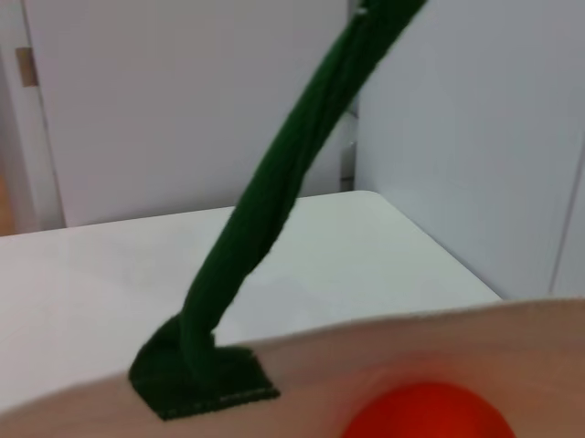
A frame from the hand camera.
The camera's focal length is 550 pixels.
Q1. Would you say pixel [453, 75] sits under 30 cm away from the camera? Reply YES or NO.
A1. NO.

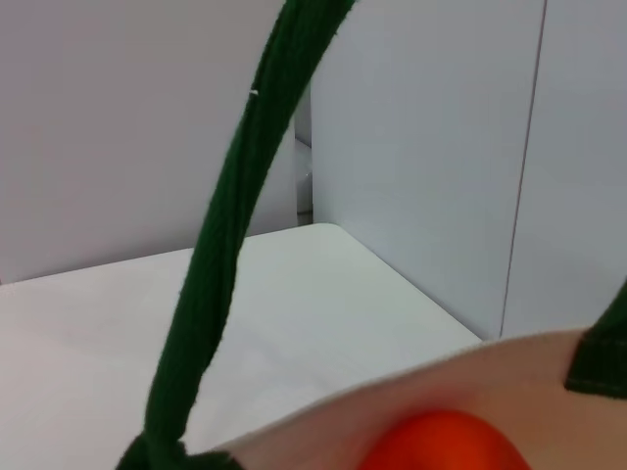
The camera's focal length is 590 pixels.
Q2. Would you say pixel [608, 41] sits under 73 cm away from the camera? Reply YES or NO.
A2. YES.

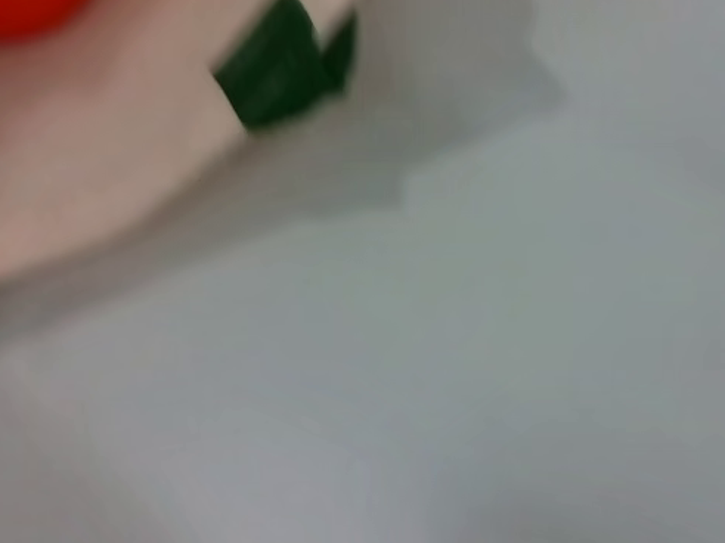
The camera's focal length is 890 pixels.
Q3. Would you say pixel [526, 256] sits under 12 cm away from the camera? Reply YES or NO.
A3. NO.

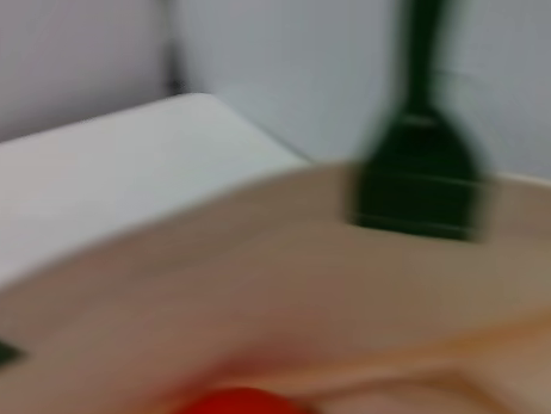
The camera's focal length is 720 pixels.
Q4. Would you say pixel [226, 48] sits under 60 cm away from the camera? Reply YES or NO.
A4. NO.

